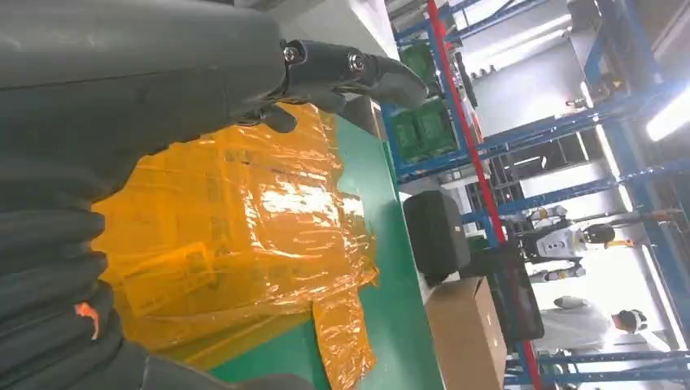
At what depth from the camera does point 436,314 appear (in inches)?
30.72

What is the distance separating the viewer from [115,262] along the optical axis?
227 mm

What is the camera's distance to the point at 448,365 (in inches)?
29.75

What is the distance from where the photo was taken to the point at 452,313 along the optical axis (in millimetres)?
765

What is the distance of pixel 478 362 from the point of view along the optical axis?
28.83 inches

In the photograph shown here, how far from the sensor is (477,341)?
73.6 centimetres

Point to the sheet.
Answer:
(245,220)
